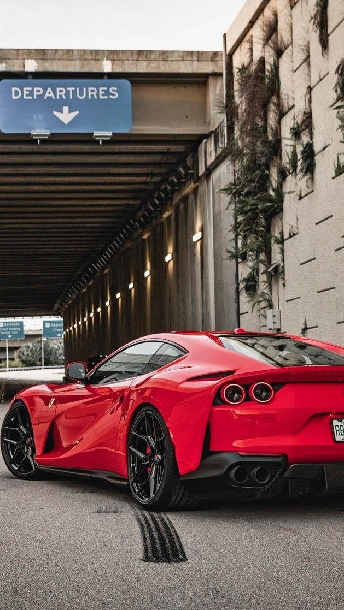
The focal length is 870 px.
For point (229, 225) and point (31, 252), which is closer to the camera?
point (229, 225)

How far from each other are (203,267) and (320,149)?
922 centimetres

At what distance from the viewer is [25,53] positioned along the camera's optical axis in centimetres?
1867

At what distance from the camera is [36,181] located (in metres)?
24.7

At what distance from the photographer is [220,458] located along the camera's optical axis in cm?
533

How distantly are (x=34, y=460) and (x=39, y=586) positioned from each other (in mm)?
3751

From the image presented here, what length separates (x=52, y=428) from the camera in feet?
24.2

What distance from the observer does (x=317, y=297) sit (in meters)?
13.3

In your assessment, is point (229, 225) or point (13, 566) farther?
point (229, 225)

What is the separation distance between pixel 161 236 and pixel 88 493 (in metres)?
21.6

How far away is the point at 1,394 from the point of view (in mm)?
32590

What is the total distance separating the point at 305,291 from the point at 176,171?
34.7ft

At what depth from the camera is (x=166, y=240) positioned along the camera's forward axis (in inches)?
1077

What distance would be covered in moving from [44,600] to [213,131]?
55.5ft

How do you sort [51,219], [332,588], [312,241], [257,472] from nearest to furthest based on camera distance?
1. [332,588]
2. [257,472]
3. [312,241]
4. [51,219]

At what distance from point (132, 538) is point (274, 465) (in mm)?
969

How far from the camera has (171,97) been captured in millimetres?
19830

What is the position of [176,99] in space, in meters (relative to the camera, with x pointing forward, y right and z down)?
(19.86, 0.11, -4.68)

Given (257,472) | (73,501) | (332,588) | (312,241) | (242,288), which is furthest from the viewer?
(242,288)

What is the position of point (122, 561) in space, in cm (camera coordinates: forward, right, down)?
(451, -26, 134)

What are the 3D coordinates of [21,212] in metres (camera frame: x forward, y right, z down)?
(29.65, -5.14, -3.17)

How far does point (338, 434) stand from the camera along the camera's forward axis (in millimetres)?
5443

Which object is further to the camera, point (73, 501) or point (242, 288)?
point (242, 288)
